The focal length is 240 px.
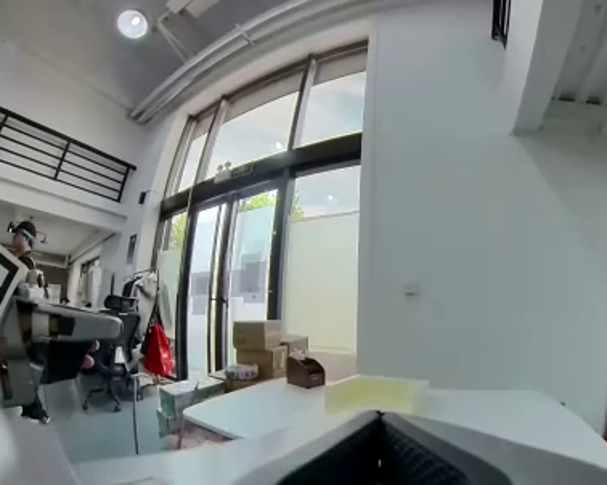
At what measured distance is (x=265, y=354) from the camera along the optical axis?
55.52 inches

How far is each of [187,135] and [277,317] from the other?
3989 mm

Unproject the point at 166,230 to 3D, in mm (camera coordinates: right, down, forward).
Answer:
(-2206, -246, 3967)

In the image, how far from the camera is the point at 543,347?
2.774ft

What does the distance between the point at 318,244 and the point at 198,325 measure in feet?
6.063

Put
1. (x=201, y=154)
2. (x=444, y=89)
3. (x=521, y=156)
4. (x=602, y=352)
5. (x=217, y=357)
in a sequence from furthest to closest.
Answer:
(x=201, y=154)
(x=217, y=357)
(x=444, y=89)
(x=521, y=156)
(x=602, y=352)

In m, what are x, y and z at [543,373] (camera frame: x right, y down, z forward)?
(1.348, 0.723, 0.797)

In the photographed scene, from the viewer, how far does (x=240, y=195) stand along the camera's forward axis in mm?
3066

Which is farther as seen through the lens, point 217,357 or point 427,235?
point 217,357

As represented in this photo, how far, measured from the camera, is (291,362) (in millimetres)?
1012

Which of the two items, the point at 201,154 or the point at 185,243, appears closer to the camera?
the point at 185,243

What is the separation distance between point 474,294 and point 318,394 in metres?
1.081

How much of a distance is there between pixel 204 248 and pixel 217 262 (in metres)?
0.406

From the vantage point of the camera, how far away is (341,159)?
2.373m

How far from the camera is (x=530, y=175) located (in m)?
1.159

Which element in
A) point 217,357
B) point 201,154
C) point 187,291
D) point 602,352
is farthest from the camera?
point 201,154

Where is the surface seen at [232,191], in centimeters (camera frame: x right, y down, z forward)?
(-87.1, -61.5, 309.5)

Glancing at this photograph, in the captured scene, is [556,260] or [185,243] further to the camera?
[185,243]

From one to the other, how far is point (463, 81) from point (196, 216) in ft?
11.222

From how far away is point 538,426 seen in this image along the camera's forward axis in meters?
0.297

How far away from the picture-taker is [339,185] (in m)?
2.359

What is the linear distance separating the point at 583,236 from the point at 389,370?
5.174ft

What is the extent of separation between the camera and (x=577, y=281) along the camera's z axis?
0.828 m
